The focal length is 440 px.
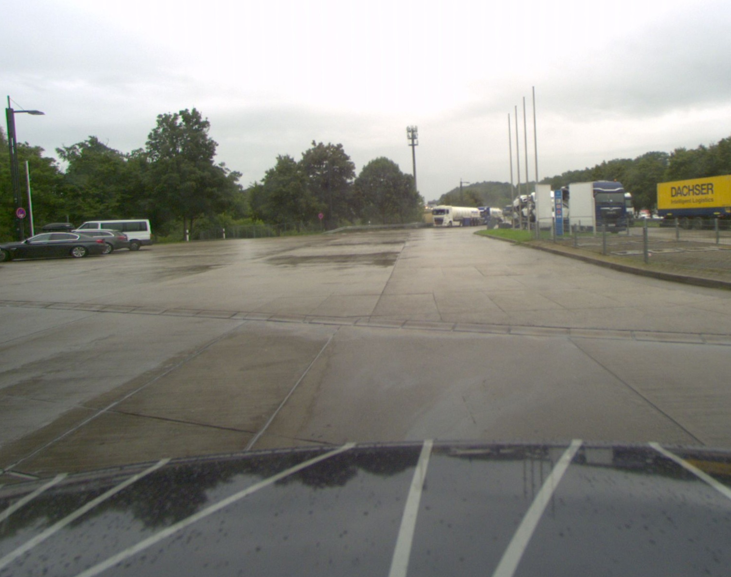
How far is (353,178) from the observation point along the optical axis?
202 feet

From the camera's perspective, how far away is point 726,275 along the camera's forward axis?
849 centimetres

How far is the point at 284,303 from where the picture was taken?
9204 millimetres

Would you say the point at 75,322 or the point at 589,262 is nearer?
the point at 75,322

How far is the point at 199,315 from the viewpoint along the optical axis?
8.59 m

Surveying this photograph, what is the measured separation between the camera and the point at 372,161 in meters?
65.6

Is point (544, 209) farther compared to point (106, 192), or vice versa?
point (106, 192)

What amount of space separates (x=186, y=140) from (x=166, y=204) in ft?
20.9

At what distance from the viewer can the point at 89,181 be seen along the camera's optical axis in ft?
135

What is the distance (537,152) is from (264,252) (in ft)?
59.2

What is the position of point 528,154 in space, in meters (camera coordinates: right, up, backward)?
(11.63, 9.45, -29.09)

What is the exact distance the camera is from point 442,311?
7.63m

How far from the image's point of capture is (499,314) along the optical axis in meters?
7.25

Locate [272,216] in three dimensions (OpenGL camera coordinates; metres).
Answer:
(-11.96, 9.65, -60.00)

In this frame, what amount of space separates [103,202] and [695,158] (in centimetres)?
6584

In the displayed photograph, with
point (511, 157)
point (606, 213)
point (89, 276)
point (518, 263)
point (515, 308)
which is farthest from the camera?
point (511, 157)

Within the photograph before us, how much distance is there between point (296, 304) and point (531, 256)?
420 inches

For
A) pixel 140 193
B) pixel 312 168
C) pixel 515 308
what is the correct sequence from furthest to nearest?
pixel 312 168, pixel 140 193, pixel 515 308

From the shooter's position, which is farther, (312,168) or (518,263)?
(312,168)

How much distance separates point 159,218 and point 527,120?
123 ft

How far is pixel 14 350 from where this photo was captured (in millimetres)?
7161

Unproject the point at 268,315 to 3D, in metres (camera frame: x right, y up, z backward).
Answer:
(-1.65, -0.43, -8.26)

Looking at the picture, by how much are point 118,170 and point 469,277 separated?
4114cm
